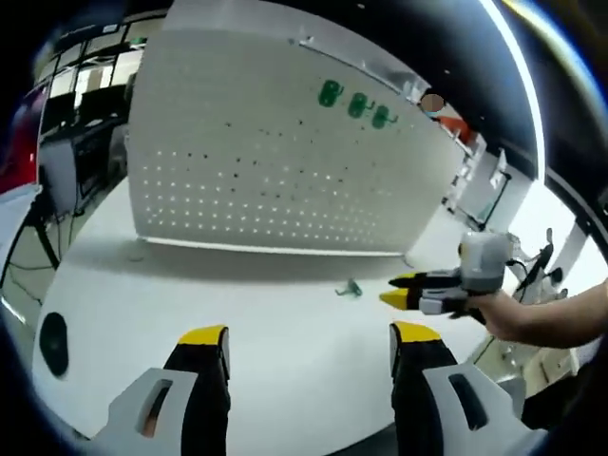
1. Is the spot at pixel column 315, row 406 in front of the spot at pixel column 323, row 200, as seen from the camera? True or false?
True.
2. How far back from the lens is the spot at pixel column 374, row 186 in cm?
38.5
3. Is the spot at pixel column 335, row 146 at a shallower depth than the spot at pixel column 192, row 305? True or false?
False.
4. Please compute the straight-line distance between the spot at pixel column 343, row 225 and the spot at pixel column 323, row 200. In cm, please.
8.3
